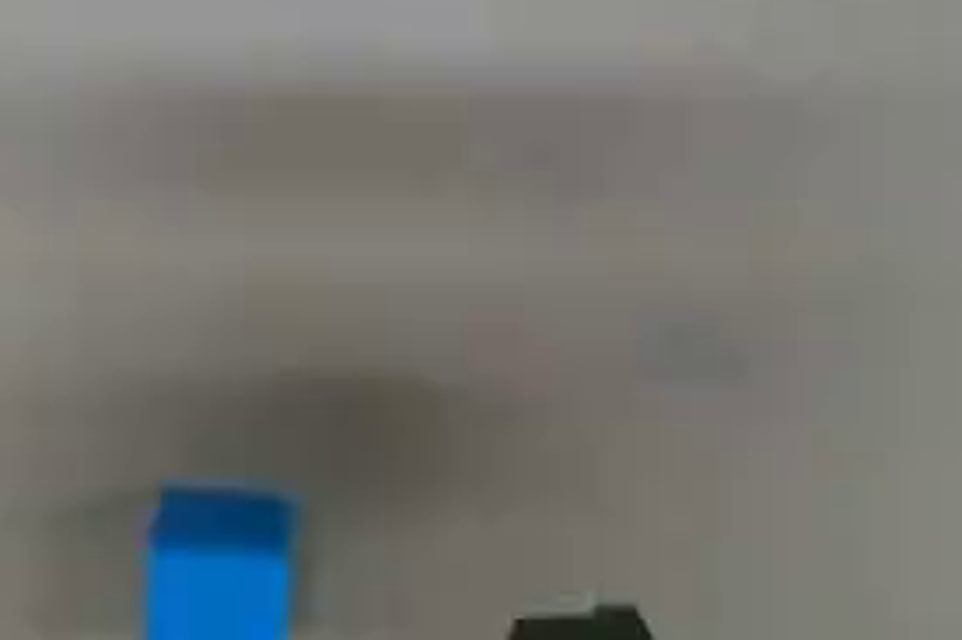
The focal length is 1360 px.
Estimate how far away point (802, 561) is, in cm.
37.0
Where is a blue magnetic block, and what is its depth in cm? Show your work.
Location: (218, 582)
Endpoints: (142, 576), (293, 586)
Size in the image = sqrt((293 - 142)**2 + (586 - 576)**2) = 151 px
Actual size ~ 3.7 cm
Distance = focal length * actual size / size in the image = 1360 * 3.7 / 151 = 33.3 cm
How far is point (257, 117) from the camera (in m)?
0.343
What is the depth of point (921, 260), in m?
0.350
